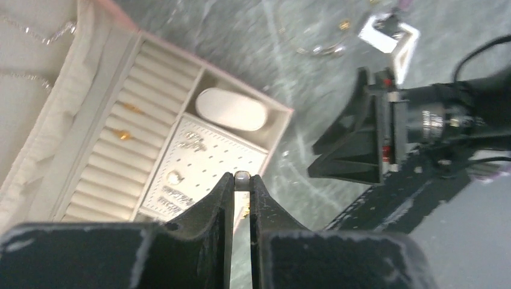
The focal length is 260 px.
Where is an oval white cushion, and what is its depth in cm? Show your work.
Position in the image: (226, 108)
Opposite edges: (196, 101), (266, 119)
Span in pixels = √((266 − 196)² + (119 − 101)²) = 72 px
Actual span ≈ 7.2 cm
Distance from the camera = focal length × actual span / span in pixels = 260 × 7.2 / 72 = 26.0 cm
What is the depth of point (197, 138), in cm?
26.7
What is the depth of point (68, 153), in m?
0.24
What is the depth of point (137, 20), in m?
0.31
